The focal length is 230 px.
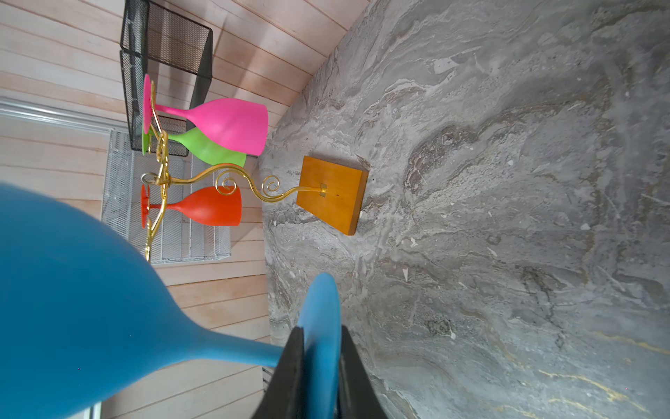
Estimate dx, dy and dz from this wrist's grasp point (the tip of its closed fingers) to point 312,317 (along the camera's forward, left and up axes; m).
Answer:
(0.001, 0.001, 0.008)

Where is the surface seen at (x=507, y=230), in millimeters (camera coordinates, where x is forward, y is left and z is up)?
(266, -216, -26)

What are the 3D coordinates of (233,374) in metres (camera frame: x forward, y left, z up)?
(0.746, 0.269, -0.506)

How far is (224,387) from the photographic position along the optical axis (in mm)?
724

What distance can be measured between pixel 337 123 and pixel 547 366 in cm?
47.6

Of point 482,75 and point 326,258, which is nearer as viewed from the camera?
point 482,75

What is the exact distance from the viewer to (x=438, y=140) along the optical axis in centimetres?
33.6

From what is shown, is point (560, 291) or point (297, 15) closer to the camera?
point (560, 291)

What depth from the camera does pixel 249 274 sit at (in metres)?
0.856

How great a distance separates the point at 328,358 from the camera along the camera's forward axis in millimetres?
73

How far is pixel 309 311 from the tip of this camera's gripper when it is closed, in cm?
1.1

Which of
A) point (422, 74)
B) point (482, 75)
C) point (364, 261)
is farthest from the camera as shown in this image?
point (364, 261)

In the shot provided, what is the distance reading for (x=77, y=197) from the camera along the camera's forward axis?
64.1 cm

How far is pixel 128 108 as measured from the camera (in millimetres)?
521

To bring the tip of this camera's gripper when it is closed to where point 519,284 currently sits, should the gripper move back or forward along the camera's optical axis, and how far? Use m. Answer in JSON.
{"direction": "forward", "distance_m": 0.162}

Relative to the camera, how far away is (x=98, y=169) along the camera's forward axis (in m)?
0.680

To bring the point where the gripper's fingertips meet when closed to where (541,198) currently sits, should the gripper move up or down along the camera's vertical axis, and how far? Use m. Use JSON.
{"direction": "up", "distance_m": 0.058}

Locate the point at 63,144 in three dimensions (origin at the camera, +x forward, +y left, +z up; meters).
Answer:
(0.649, 0.710, 0.161)

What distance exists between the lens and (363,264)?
445mm

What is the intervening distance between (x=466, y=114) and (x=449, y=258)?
18.1 cm

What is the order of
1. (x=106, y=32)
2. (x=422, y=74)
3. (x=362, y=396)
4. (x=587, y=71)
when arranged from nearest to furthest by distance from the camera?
(x=362, y=396)
(x=587, y=71)
(x=422, y=74)
(x=106, y=32)

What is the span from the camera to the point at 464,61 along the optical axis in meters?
0.311

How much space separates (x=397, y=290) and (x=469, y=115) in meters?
0.260

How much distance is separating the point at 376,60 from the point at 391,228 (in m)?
0.294

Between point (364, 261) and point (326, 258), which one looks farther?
point (326, 258)

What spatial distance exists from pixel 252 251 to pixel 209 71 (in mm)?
602

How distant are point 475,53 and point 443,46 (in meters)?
0.051
